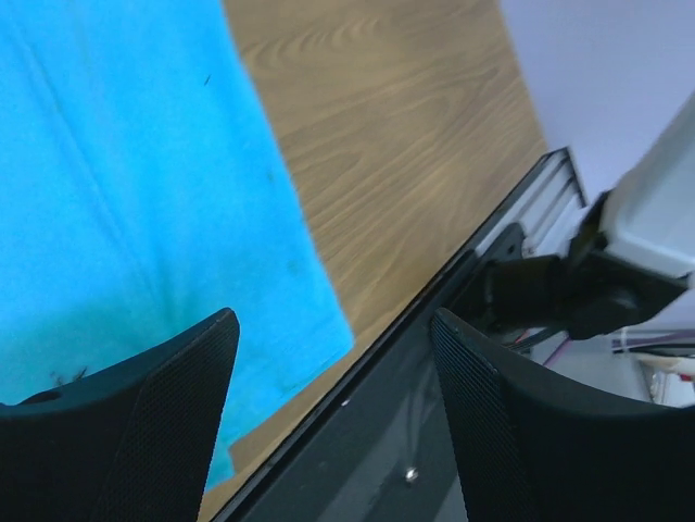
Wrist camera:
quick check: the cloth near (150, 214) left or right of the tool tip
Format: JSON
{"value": "left"}
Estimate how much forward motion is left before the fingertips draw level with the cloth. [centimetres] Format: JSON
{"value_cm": 6.1}
